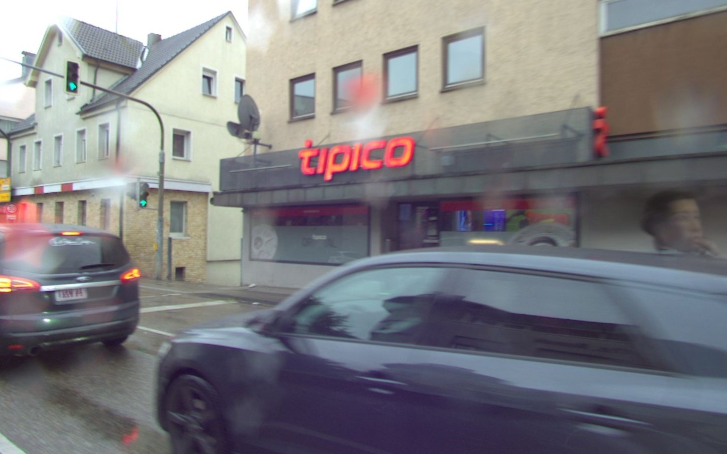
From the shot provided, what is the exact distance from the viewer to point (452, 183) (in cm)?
942

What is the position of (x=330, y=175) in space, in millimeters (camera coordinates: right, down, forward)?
(-759, -1120, 11082)

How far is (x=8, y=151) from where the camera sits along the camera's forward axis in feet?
79.1

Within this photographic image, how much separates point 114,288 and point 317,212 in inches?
293

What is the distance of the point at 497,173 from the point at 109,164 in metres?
15.4

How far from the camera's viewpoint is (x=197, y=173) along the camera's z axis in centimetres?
2032

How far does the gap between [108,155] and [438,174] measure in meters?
15.1

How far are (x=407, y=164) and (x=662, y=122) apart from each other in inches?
165

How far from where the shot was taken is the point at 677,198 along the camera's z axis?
8565 millimetres

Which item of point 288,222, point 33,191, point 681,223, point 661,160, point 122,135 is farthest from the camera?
point 33,191

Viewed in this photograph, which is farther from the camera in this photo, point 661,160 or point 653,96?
point 653,96

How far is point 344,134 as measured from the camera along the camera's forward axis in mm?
12291

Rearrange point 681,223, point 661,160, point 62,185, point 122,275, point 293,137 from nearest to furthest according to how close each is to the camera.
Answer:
point 122,275 < point 661,160 < point 681,223 < point 293,137 < point 62,185

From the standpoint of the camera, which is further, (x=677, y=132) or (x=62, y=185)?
(x=62, y=185)

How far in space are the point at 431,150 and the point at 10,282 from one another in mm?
7315

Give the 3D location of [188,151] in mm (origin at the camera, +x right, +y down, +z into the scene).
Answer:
(-7293, -3032, 20177)

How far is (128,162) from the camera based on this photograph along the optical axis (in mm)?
17855

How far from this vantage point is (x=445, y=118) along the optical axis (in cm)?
1071

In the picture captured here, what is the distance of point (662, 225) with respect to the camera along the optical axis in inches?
343

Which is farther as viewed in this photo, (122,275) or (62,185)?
(62,185)

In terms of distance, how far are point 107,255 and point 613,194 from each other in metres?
8.04

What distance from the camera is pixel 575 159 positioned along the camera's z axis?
8.78 m

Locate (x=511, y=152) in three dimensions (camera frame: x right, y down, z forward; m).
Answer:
(2.49, -1.23, 8.88)
